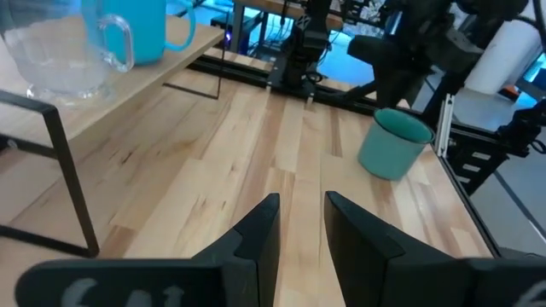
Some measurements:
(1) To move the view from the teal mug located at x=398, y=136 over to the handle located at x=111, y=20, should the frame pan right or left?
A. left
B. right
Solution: A. left
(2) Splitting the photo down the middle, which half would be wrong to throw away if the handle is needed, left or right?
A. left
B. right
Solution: A. left
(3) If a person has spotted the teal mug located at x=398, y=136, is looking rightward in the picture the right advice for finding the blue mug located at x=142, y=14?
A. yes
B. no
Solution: B. no
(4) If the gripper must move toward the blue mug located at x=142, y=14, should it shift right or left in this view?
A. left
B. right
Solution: A. left
